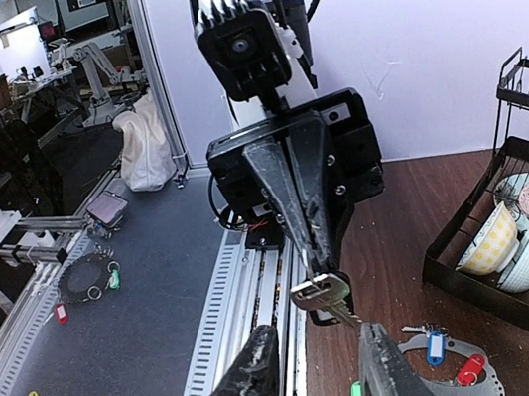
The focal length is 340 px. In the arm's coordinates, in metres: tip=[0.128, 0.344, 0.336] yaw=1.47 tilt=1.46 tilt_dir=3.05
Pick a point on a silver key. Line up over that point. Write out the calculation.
Silver key: pixel (325, 292)
Spot straight below the gripper: below the picture
Error right in the picture: about 0.001 m
Error up in the picture: about 0.029 m
Picture right, in the arm's axes = (cos(yaw), sin(yaw)) = (cos(1.47), sin(1.47)) = (0.101, 0.995)
Picture up, in the arm's axes = (-sin(yaw), cos(yaw)) = (-0.995, 0.101)
Move = error right * picture right + error up * picture up = 0.001 * (0.101, 0.995) + 0.029 * (-0.995, 0.101) = (-0.029, 0.004) m
Goal = tip + move = (0.128, 0.344) + (-0.029, 0.004) = (0.099, 0.348) m
Length of the move = sqrt((-0.029)^2 + 0.004^2) = 0.029 m
Lined up to begin with (within 0.02 m)? 0.029 >= 0.02, so no
